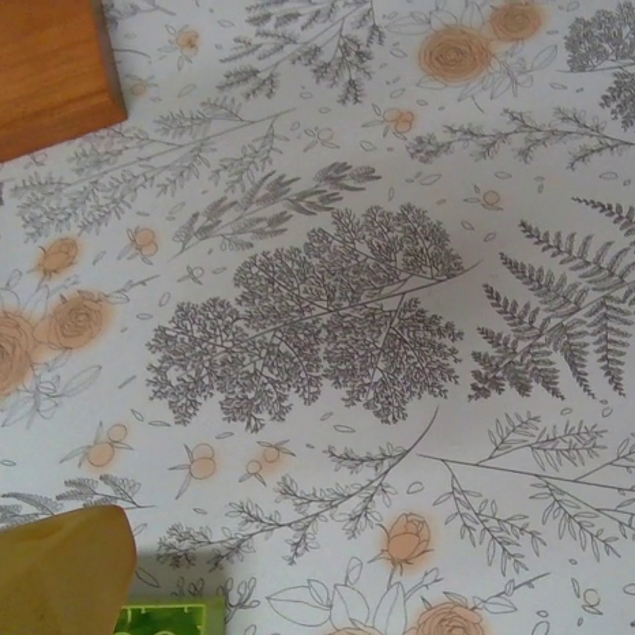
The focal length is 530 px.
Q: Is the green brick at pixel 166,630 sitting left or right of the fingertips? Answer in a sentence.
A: Horizontally, the green brick at pixel 166,630 is offset from the gripper to the left.
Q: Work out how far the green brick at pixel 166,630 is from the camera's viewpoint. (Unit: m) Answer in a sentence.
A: The green brick at pixel 166,630 lies at roughly 0.190 metres from the camera.
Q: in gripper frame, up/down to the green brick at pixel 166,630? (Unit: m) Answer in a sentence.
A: In the gripper's frame, the green brick at pixel 166,630 sits relative to its pointing line, up or down, at 0.108 metres down.
